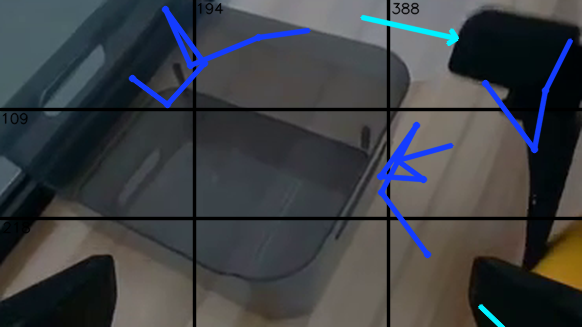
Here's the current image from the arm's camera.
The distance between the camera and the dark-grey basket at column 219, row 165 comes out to 334 mm.
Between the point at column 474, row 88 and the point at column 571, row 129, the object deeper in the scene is the point at column 474, row 88.
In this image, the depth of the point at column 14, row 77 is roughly 1769 mm.
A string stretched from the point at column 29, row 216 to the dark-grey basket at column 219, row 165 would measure 129 mm.
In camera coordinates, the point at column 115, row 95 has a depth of 341 mm.
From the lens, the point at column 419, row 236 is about 292 mm away.
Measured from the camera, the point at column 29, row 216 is 320 mm away.
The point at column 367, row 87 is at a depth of 285 mm.
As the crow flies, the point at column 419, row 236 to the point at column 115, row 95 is 216 mm.
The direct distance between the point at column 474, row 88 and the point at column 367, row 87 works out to 102 mm.
